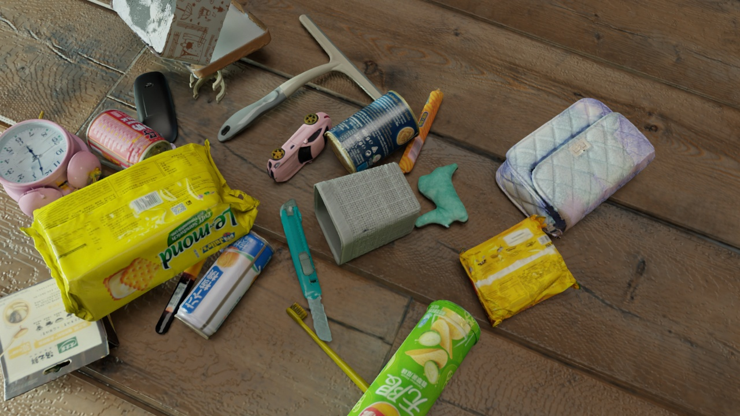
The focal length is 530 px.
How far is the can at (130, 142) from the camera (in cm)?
72.3
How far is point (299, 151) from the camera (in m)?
0.72
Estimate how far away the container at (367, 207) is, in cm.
68.9
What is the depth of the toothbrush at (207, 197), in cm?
72.4
